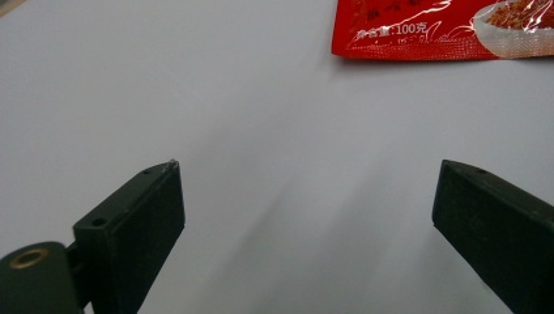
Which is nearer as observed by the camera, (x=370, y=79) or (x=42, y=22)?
(x=370, y=79)

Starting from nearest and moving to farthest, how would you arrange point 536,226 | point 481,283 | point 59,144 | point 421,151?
point 536,226 → point 481,283 → point 421,151 → point 59,144

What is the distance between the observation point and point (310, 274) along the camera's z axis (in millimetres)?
123

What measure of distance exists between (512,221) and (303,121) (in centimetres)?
10.8

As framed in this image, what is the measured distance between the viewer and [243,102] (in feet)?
0.574

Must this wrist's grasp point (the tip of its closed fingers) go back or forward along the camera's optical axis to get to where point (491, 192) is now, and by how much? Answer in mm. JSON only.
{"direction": "back", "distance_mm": 42}

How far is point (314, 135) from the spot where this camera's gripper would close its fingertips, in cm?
4.6

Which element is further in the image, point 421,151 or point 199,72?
point 199,72

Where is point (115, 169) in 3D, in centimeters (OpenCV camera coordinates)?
(-9.9, 0.8, 17.2)

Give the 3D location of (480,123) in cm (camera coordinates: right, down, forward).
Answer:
(9.9, -1.6, 13.7)

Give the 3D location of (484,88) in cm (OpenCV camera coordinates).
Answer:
(10.7, -3.6, 14.5)

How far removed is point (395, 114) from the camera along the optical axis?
0.490 ft

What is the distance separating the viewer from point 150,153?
172 millimetres

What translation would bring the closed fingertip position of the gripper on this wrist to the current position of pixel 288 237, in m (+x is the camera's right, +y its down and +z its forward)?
(-0.005, 0.030, 0.019)

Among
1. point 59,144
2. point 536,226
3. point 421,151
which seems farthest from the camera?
point 59,144

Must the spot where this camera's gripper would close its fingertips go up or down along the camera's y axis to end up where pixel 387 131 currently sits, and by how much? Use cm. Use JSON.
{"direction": "up", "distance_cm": 2.1}

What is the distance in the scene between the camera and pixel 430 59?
0.155 metres

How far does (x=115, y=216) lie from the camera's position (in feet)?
0.204

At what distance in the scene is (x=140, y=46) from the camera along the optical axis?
8.82 inches

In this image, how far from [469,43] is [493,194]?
0.117 meters

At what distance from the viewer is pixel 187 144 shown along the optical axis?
16.9cm

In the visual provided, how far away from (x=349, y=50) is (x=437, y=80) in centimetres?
5.0

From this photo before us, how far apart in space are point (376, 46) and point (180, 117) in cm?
12.6

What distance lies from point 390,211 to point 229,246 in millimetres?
77

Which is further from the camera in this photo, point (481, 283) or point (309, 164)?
point (309, 164)

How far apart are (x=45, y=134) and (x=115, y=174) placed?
79 mm

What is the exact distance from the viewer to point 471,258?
80mm
